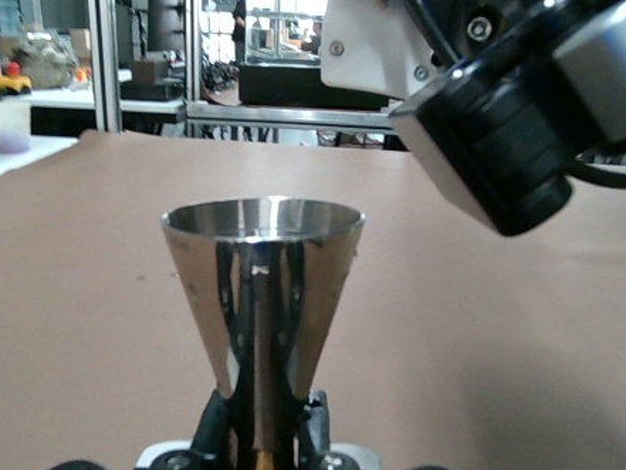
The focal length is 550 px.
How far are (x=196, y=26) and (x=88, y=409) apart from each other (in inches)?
61.59

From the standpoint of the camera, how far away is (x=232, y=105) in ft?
5.652

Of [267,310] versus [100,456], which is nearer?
[267,310]

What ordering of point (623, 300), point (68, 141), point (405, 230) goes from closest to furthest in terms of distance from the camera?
point (623, 300) → point (405, 230) → point (68, 141)

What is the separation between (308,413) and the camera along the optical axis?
0.472 ft

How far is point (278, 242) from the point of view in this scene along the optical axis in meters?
0.109

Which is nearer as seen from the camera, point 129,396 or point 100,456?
point 100,456

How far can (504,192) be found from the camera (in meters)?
0.171

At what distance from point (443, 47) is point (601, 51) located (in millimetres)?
71

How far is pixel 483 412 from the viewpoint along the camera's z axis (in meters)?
0.354

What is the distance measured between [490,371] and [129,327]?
0.901 ft

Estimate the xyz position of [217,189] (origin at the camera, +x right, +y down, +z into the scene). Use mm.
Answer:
(-141, -67, 810)

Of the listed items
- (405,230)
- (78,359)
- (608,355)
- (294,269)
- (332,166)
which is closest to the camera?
(294,269)

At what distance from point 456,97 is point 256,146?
3.211 feet

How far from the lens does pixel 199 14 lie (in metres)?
1.678

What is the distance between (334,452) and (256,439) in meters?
0.020

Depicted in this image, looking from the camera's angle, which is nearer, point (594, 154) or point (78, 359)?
point (594, 154)

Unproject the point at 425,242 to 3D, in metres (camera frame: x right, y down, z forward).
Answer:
(0.130, 0.008, 0.645)

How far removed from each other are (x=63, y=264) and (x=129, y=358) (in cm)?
19.2

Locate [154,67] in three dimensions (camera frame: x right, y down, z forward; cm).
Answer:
(-53.4, -56.3, 183.0)

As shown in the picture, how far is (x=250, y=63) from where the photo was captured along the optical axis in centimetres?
173.9

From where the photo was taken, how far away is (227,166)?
0.950 m

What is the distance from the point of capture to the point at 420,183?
0.897m
